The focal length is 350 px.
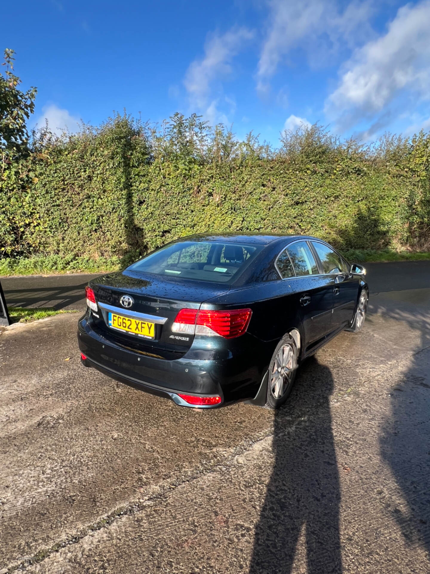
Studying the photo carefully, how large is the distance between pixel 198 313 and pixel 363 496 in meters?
1.58

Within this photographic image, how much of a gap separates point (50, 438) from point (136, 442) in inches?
26.5

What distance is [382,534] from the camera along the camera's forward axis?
6.43ft

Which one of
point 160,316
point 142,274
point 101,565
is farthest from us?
point 142,274

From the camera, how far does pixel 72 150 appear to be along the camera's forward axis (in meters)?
9.16

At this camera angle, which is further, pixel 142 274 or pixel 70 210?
pixel 70 210

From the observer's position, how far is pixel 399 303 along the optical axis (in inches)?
273

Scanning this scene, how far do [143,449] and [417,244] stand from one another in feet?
46.2

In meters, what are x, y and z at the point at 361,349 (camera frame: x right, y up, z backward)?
(1.92, -0.83, -4.60)

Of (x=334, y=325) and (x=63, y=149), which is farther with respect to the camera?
(x=63, y=149)

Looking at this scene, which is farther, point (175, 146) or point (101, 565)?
point (175, 146)

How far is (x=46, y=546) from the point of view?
6.05 feet

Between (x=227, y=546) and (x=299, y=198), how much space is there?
35.6ft

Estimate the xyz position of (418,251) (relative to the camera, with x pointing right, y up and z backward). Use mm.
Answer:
(7882, 1371, -13531)

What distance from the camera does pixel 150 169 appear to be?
383 inches

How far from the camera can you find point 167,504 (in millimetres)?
2121

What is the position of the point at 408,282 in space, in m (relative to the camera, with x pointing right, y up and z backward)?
(4.93, 0.11, -8.89)

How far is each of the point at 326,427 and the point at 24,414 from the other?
102 inches

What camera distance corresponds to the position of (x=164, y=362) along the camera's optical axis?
259 cm

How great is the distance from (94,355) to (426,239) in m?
14.2

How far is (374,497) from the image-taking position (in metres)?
2.21

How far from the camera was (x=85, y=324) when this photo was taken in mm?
3174

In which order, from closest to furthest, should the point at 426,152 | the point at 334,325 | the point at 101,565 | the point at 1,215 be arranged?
the point at 101,565 < the point at 334,325 < the point at 1,215 < the point at 426,152
